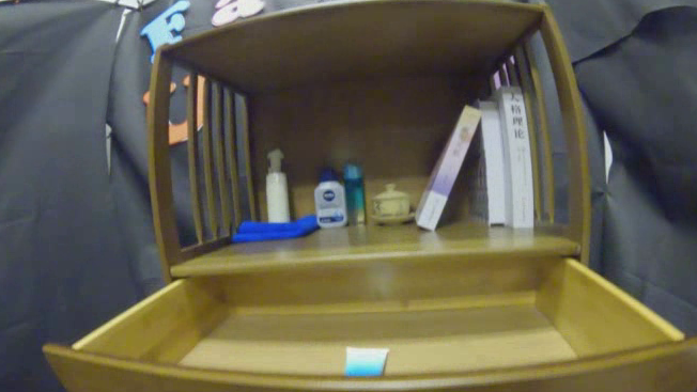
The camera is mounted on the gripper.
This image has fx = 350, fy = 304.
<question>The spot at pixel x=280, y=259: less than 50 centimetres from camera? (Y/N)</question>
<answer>Y</answer>
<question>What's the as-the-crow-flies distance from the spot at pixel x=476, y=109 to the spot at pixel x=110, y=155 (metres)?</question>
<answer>1.295 metres</answer>
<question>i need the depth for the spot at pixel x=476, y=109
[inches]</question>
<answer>20.9 inches</answer>
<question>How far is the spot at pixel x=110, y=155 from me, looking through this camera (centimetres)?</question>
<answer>112.6 centimetres</answer>
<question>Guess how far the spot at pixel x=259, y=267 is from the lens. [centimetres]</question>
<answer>39.4 centimetres</answer>
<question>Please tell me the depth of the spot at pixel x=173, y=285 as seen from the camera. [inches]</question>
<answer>15.3 inches</answer>
